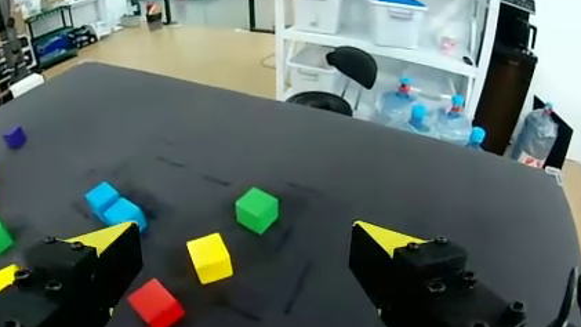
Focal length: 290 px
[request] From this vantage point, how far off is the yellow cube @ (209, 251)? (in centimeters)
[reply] 22.5 cm
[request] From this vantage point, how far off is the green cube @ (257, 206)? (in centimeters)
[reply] 26.9 cm
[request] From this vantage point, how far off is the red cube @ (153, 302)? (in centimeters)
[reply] 18.2 cm
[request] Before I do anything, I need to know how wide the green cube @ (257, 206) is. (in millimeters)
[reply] 39 mm
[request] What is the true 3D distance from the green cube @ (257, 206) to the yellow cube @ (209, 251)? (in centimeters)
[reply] 6.6 cm
